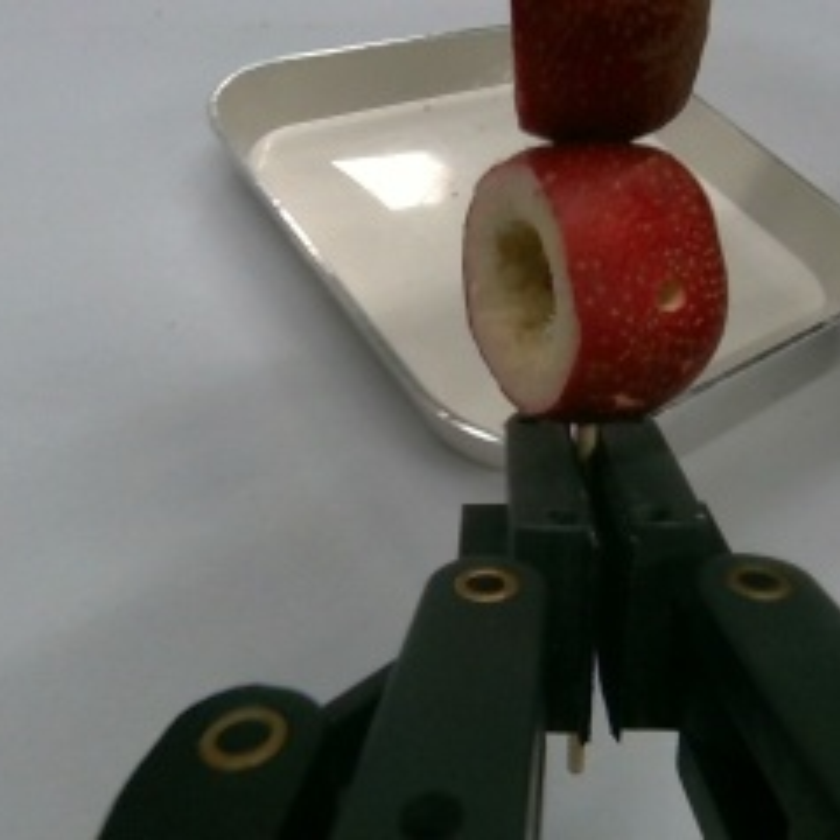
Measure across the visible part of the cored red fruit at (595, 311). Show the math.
Physical size ~ 2.9 cm
Edge pixels: (595, 145), (595, 421)
Size in the image = 421 - 145 = 276 px
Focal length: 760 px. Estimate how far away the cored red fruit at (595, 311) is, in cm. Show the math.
Distance from the camera = focal length * physical size / size in the image = 760 * 2.9 / 276 = 8.0 cm
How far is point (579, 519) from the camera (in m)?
0.08
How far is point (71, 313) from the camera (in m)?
0.17
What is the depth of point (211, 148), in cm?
21.5
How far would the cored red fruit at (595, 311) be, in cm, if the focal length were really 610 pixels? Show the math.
Distance from the camera = focal length * physical size / size in the image = 610 * 2.9 / 276 = 6.4 cm
